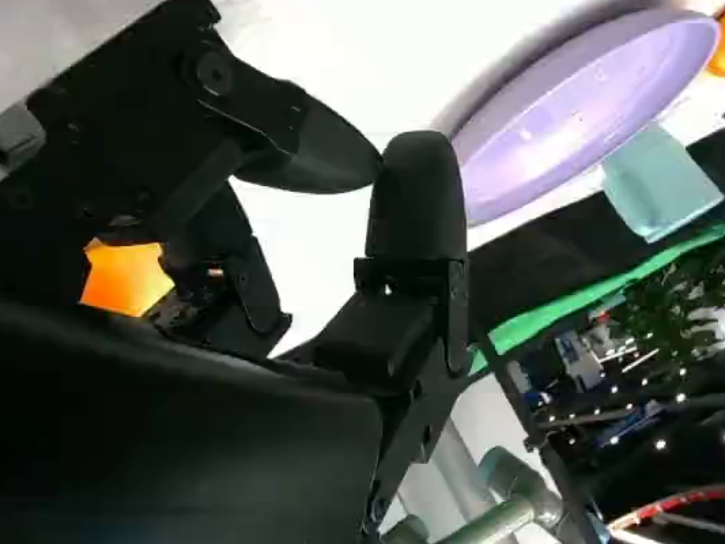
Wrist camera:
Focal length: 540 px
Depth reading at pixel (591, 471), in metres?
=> 4.77
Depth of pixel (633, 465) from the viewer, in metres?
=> 4.53
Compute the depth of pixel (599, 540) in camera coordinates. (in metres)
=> 0.81
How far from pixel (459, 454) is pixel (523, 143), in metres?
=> 1.56
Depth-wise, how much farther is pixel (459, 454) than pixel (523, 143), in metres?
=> 1.39
